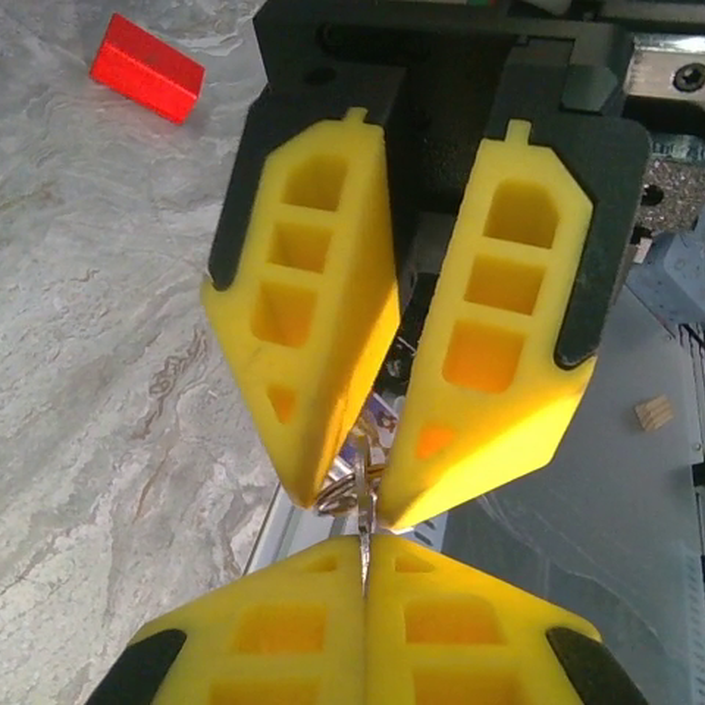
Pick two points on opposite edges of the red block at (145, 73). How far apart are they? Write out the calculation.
Physical span: about 4.0 cm
Edges: (131, 99), (163, 43)
Apparent span = sqrt((163 - 131)^2 + (99 - 43)^2) = 64 px
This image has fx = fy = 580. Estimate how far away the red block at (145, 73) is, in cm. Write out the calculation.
Depth = focal length * physical span / apparent span = 580 * 4.0 / 64 = 36.2 cm
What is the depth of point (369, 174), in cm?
9.8
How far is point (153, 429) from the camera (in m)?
0.297
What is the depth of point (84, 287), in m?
0.301
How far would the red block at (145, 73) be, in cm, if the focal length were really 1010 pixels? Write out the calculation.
Depth = focal length * physical span / apparent span = 1010 * 4.0 / 64 = 63.1 cm
